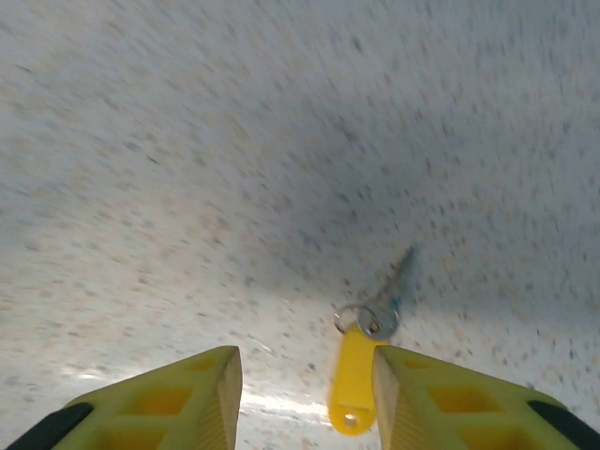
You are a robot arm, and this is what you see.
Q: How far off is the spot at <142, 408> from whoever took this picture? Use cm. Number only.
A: 7.1
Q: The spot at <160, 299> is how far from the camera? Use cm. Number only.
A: 16.4
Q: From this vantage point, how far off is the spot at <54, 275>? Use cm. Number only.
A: 16.6
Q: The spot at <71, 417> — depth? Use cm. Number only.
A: 6.1
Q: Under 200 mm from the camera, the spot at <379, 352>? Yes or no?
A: Yes
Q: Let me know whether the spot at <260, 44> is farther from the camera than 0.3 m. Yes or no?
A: No
